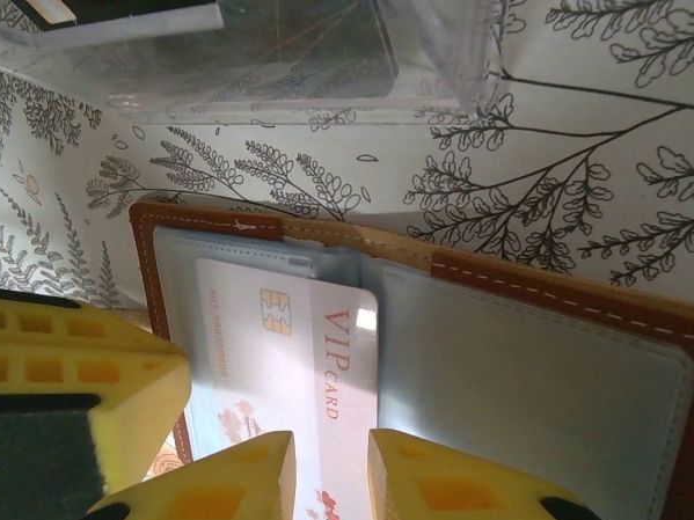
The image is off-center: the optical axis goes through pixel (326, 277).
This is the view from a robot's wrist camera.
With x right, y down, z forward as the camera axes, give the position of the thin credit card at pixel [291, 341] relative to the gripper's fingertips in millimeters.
(-10, -20, 18)
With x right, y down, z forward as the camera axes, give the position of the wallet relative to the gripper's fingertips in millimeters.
(41, -17, -11)
